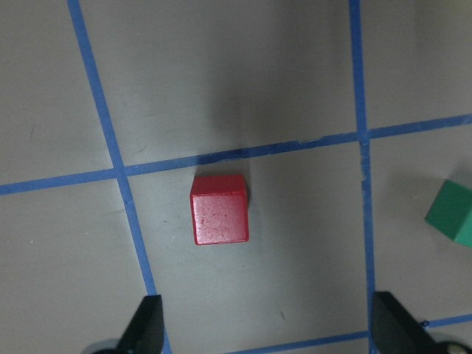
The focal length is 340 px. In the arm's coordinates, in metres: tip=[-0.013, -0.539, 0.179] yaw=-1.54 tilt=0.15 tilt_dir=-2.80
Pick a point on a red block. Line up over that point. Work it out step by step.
Red block: pixel (218, 197)
Spot straight below the gripper: (246, 205)
Offset right in the image ≈ -0.024 m
Offset up in the image ≈ 0.009 m
Image right, in the arm's axes = (cos(yaw), sin(yaw)) = (cos(-1.54), sin(-1.54)) = (0.031, -1.000)
Image up, in the arm's axes = (-sin(yaw), cos(yaw)) = (1.000, 0.031)
Move = offset right × image right + offset up × image up = -0.024 × (0.031, -1.000) + 0.009 × (1.000, 0.031) = (0.008, 0.024) m
New position = tip + move = (-0.013, -0.539) + (0.008, 0.024) = (-0.005, -0.515) m
Distance to move = √(0.008² + 0.024²) = 0.025 m
Already lined up (within 0.02 m)? 0.025 ≥ 0.02, so no
